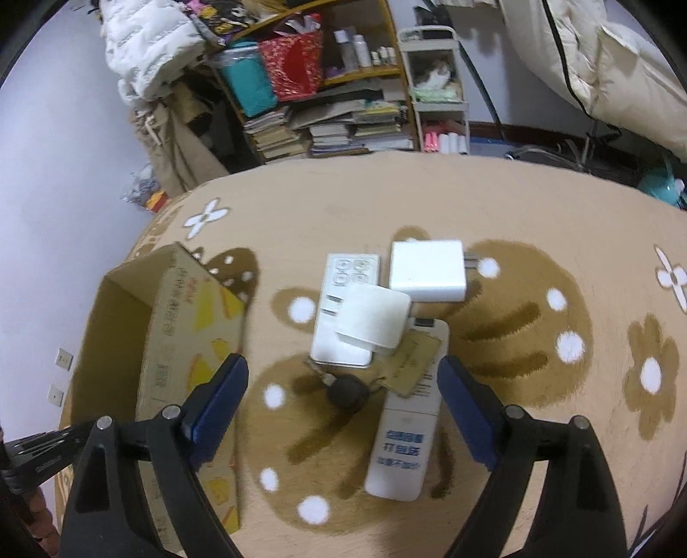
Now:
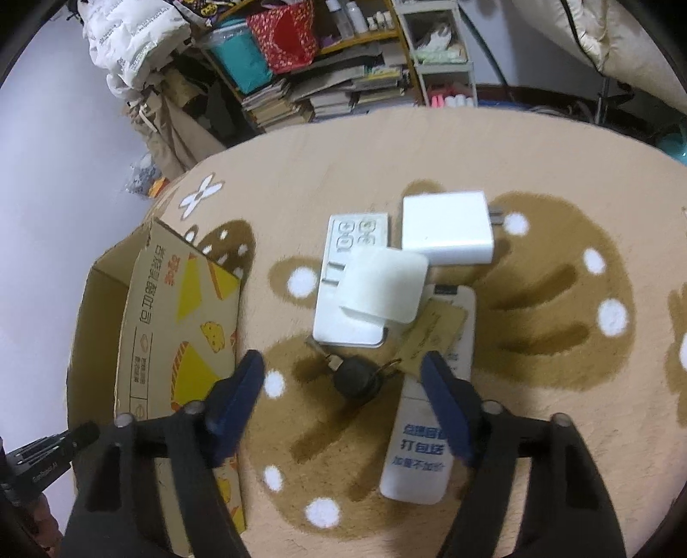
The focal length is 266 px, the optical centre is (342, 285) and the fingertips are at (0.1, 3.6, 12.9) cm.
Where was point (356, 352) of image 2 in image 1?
[347, 371]
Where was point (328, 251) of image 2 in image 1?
[326, 284]
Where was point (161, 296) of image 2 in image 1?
[181, 313]
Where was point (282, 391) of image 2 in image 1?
[281, 402]
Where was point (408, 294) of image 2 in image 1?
[393, 325]
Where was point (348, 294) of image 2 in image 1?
[343, 323]
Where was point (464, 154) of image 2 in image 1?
[449, 203]
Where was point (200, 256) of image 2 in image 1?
[213, 280]
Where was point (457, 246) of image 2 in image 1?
[435, 287]
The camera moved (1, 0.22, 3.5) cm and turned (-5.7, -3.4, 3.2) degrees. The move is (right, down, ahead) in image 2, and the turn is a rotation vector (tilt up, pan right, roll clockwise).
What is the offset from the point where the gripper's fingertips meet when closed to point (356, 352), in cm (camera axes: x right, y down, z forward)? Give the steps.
Match in image 1: (347, 371)
Lens distortion: small
Corrected for the turn = (347, 371) rotated by (5.7, 3.4, -3.2) degrees = (366, 342)
Parallax in x = 366 − 356 = 10 px
Pixels from centre = 366 − 342 = 24 px
Depth = (focal length × move right − pixels from centre × move ahead) / parallax = (266 × 1 − 24 × 3.5) / 10 = (266 − 84) / 10 = 182 / 10 = 18.2 cm
Right of the camera = (x − centre x) × depth / focal length = (356 − 342) × 18.2 / 266 = 1.0 cm
Down from the camera = (y − centre y) × depth / focal length = (352 − 285) × 18.2 / 266 = 4.6 cm
From the fingertips = (right, down, depth) − fingertips = (1.0, 4.6, 18.2) − (0.1, 3.6, 12.9) = (0.9, 1.0, 5.3) cm
Between the fingers? no
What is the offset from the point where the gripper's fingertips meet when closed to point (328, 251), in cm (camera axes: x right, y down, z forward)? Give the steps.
Match in image 1: (326, 284)
Lens distortion: small
Corrected for the turn = (326, 284) rotated by (5.7, 3.4, -3.2) degrees = (341, 258)
Parallax in x = 341 − 328 = 13 px
Pixels from centre = 341 − 342 = -1 px
Depth = (focal length × move right − pixels from centre × move ahead) / parallax = (266 × 1 − (-1) × 3.5) / 13 = (266 − (-3.5)) / 13 = 269.5 / 13 = 20.7 cm
Right of the camera = (x − centre x) × depth / focal length = (328 − 342) × 20.7 / 266 = -1.1 cm
Down from the camera = (y − centre y) × depth / focal length = (251 − 285) × 20.7 / 266 = -2.6 cm
From the fingertips = (right, down, depth) − fingertips = (-1.1, -2.6, 20.7) − (0.1, 3.6, 12.9) = (-1.2, -6.2, 7.8) cm
Between the fingers? no
